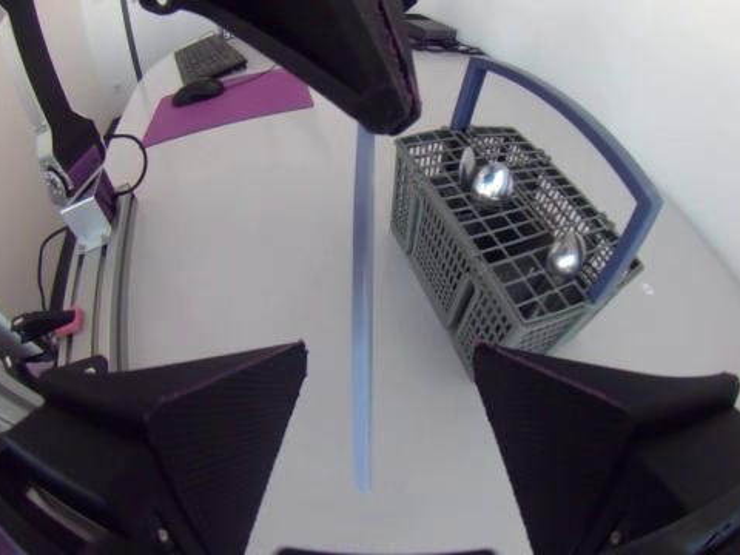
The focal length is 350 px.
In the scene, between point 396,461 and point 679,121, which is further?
point 679,121

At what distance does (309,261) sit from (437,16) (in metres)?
1.107

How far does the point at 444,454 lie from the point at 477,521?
2.68 inches

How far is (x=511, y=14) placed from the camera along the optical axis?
682 millimetres

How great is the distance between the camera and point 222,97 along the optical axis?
24.78 inches

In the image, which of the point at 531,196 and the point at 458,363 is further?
the point at 458,363

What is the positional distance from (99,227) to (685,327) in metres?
0.762

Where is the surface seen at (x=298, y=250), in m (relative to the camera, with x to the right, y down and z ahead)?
(-0.081, -0.030, 0.388)

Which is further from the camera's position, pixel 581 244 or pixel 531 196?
pixel 531 196

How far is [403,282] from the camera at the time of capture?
1.199 feet

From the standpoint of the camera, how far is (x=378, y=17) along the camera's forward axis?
0.219 ft

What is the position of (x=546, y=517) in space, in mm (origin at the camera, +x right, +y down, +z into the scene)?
(37, 54, 56)

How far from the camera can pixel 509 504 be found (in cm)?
23.1

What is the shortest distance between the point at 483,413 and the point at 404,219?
208 millimetres

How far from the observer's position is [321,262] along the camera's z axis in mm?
378

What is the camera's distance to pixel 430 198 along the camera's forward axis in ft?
0.912

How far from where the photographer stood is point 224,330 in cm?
32.7
